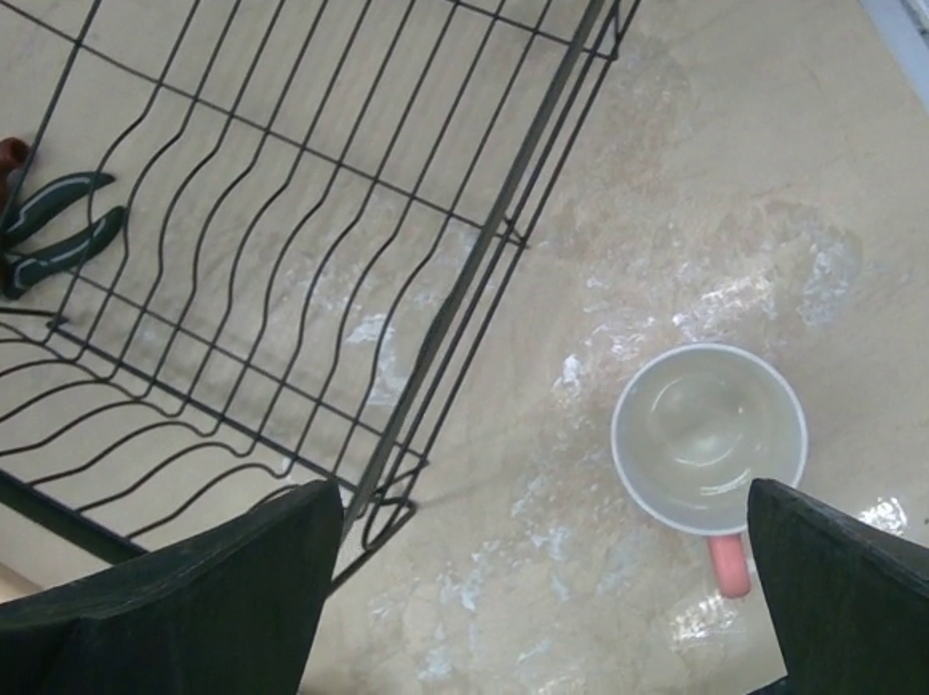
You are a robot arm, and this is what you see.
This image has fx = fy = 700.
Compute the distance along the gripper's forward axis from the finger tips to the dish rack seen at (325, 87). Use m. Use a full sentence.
Projected onto the approach axis, the distance from the fingertips to the dish rack seen at (325, 87) comes to 0.336 meters.

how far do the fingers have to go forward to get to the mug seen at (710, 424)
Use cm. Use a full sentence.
Ignoring sideways offset, the mug seen at (710, 424) is ahead of the fingertips along the approach axis by 16.5 centimeters.

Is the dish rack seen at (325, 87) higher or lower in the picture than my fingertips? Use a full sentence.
In the picture, the dish rack seen at (325, 87) appears higher than the fingertips.

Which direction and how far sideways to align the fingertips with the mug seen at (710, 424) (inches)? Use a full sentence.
The side offset from the fingertips to the mug seen at (710, 424) works out to 3.7 inches right.

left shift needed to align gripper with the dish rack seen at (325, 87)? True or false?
true

